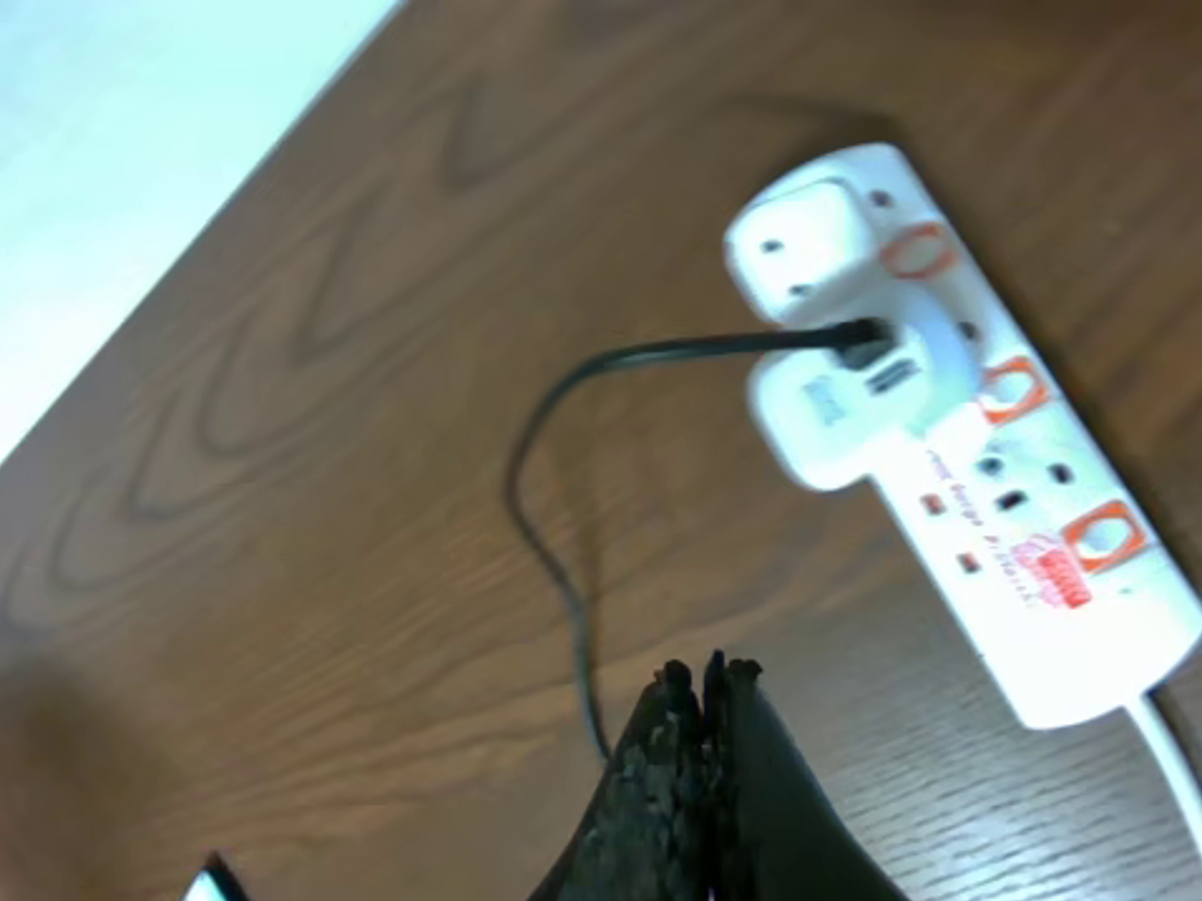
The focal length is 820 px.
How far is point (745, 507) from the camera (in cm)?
33.4
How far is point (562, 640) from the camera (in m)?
0.38
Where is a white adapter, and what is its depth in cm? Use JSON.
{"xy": [944, 419], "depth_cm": 27.1}
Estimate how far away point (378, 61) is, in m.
0.41
